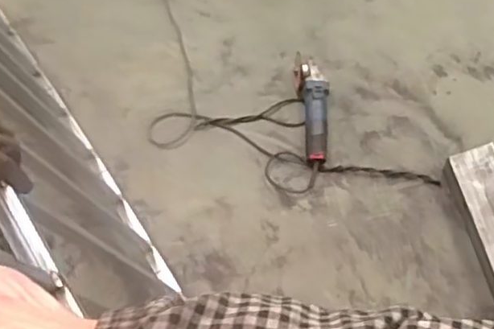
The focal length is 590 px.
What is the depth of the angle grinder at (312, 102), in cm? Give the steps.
Edges: (299, 52), (315, 166)
True size ~ 29.4 cm
Apparent size = sqrt((315 - 299)**2 + (166 - 52)**2) = 115 px
Depth = focal length * true size / apparent size = 590 * 29.4 / 115 = 150.8 cm
